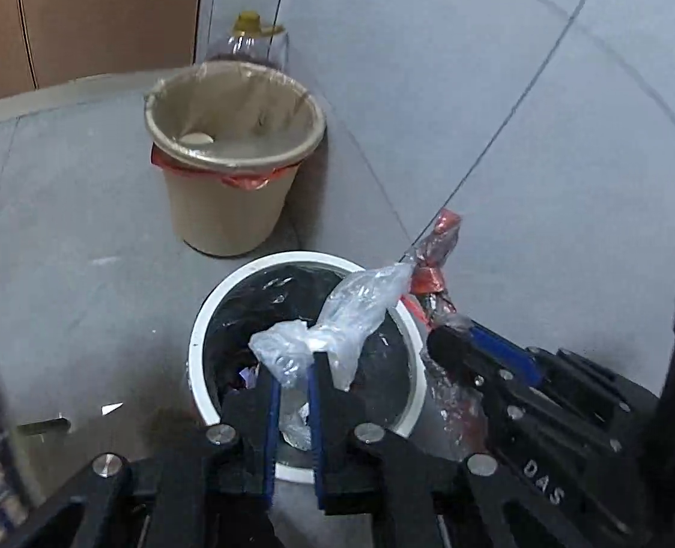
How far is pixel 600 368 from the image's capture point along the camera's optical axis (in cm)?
17.2

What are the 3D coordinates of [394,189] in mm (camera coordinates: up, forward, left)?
(99, 426, -69)

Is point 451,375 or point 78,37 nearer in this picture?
point 451,375

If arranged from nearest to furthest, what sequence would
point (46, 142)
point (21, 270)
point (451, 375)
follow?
point (451, 375), point (21, 270), point (46, 142)

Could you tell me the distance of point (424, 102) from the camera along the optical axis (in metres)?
0.347

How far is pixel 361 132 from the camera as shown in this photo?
46.3 centimetres

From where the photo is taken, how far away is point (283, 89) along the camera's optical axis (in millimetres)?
569

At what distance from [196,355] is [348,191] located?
32.4cm

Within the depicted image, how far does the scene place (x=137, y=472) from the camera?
6.4 centimetres

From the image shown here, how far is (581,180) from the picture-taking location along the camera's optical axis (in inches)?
8.53

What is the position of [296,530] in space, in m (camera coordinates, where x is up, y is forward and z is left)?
(-0.391, 0.460, 0.049)

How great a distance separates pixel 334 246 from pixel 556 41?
0.461m

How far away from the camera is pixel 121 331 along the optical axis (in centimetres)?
53.3

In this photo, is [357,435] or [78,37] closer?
[357,435]

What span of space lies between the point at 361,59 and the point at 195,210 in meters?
0.339

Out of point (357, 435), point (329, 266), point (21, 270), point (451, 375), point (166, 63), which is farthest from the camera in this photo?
point (166, 63)

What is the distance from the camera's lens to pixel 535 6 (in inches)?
7.73

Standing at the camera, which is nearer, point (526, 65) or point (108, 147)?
point (526, 65)

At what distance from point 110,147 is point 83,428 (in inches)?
24.65

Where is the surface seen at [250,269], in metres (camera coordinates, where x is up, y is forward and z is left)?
(0.004, 0.377, 0.091)

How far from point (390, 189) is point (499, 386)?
0.331 metres

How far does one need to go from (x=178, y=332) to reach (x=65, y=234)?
0.317m

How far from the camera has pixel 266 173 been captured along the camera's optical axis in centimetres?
45.0
